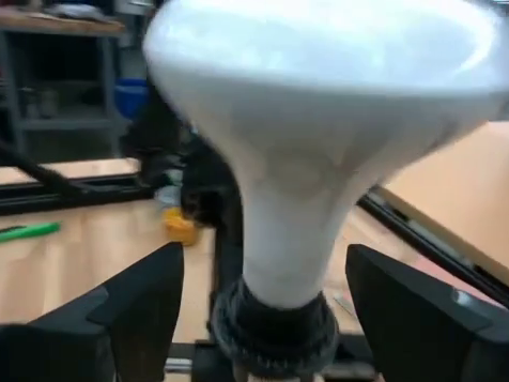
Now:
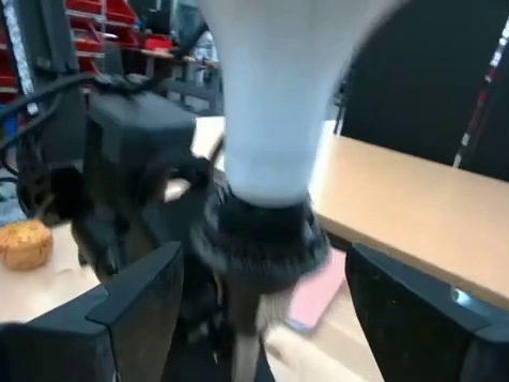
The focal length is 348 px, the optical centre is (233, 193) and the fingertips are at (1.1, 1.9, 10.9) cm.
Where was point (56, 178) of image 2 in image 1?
[203, 199]
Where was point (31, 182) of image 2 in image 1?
[187, 195]
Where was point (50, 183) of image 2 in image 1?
[199, 202]
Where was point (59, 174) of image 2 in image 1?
[206, 197]
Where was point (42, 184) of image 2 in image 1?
[194, 200]
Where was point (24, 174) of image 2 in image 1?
[185, 187]
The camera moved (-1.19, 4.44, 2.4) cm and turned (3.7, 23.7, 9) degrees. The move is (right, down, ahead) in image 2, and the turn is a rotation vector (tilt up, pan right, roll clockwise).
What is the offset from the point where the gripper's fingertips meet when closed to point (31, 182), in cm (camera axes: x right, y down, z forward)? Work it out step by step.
In image 1: (187, 195)
Lens distortion: small
With the camera's turn undone = (187, 195) rotated by (-3.7, -23.7, -9) degrees = (25, 241)
Parallax in y = 241 - 182 = 59 px
Pixels from centre = 241 - 193 = 48 px
Depth = (focal length * move down - pixels from centre * move ahead) / parallax = (348 * 4.44 - 48 * 2.4) / 59 = (1545.12 - 115.2) / 59 = 1429.92 / 59 = 24.2 cm
Right of the camera = (x - centre x) * depth / focal length = (31 - 233) * 24.2 / 348 = -14.0 cm
Down from the camera = (y - centre y) * depth / focal length = (182 - 193) * 24.2 / 348 = -0.8 cm
From the fingertips = (right, down, depth) - fingertips = (-14.0, -0.8, 24.2) - (1.1, 1.9, 10.9) = (-15.1, -2.7, 13.3) cm
Between the fingers? no
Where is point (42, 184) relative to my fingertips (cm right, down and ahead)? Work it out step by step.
In image 1: (194, 200)
Lens distortion: small
With the camera's turn undone = (194, 200) rotated by (-3.7, -23.7, -9) degrees = (35, 245)
Parallax in y = 245 - 184 = 61 px
Pixels from centre = 245 - 193 = 52 px
Depth = (focal length * move down - pixels from centre * move ahead) / parallax = (348 * 4.44 - 52 * 2.4) / 61 = (1545.12 - 124.8) / 61 = 1420.32 / 61 = 23.3 cm
Right of the camera = (x - centre x) * depth / focal length = (42 - 233) * 23.3 / 348 = -12.8 cm
Down from the camera = (y - centre y) * depth / focal length = (184 - 193) * 23.3 / 348 = -0.6 cm
From the fingertips = (right, down, depth) - fingertips = (-12.8, -0.6, 23.3) - (1.1, 1.9, 10.9) = (-13.9, -2.5, 12.4) cm
Between the fingers? no
